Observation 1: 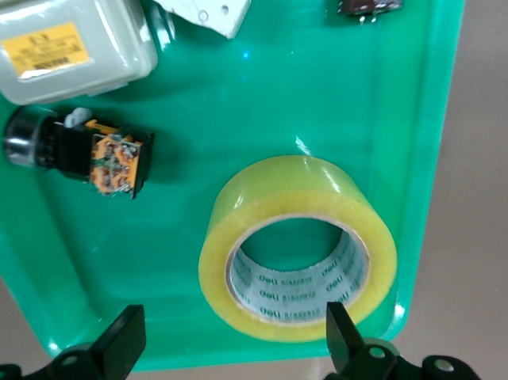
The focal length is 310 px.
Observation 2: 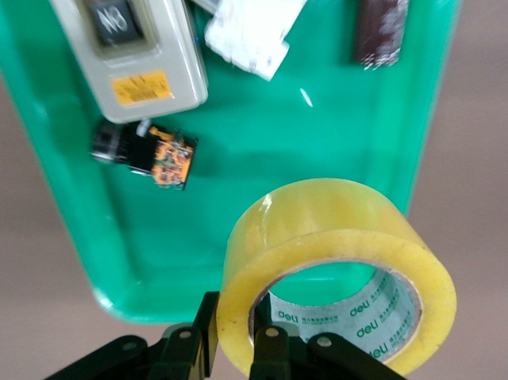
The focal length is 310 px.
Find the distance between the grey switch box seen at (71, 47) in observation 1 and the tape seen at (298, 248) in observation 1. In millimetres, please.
176 millimetres.
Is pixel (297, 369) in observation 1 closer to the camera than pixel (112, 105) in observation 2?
No.
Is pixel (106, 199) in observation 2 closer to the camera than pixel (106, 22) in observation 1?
No.
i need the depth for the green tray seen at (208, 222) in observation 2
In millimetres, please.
273 millimetres.
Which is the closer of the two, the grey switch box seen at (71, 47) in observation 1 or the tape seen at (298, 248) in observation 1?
The grey switch box.
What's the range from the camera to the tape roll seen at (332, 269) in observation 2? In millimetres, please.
302 millimetres.
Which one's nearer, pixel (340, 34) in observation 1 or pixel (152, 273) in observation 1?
Pixel (340, 34) in observation 1.
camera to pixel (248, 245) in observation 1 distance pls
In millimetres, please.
222 millimetres.
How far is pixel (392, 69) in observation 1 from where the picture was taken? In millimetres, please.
165 millimetres.
